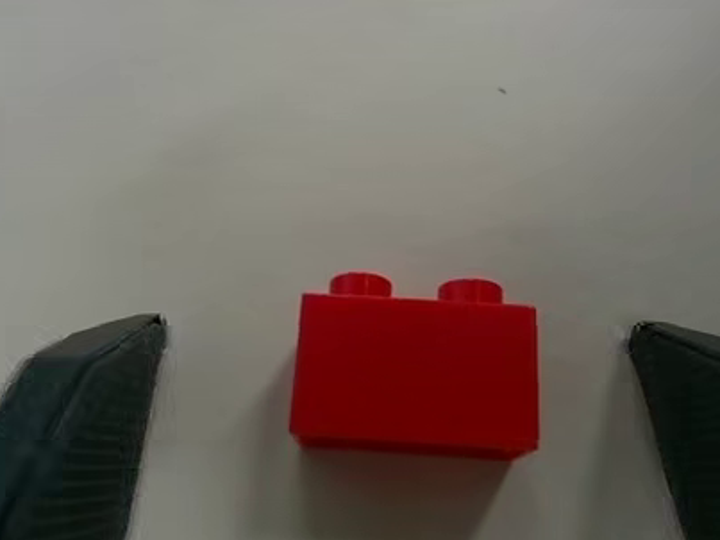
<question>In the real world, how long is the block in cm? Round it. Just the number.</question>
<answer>3</answer>
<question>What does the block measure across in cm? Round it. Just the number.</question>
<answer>2</answer>
